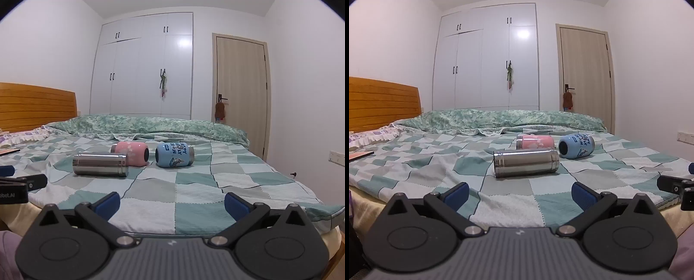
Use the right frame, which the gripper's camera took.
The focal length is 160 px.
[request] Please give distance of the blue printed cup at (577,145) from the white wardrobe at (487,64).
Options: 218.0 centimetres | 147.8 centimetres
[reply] 218.0 centimetres
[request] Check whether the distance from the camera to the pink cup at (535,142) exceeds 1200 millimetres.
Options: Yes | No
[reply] No
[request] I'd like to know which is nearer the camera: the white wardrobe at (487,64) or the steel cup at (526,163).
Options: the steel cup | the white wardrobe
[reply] the steel cup
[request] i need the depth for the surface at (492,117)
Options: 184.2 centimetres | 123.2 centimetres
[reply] 123.2 centimetres
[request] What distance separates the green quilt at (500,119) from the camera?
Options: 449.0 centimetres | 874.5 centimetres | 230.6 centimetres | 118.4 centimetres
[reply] 118.4 centimetres
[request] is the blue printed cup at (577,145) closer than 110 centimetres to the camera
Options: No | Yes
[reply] Yes
